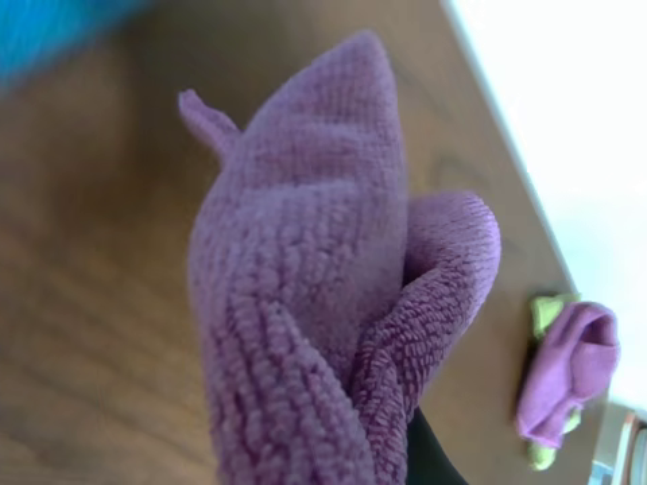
Based on the photo, the length of the purple cloth located at <574, 363> is estimated at 17.3 cm.
From the camera's viewpoint, the farther of the purple cloth located at <574, 363> and the blue cloth located at <6, 34> is the purple cloth.
The straight-line distance between the blue cloth located at <6, 34> and the purple cloth located at <574, 363> is 53.2 cm.
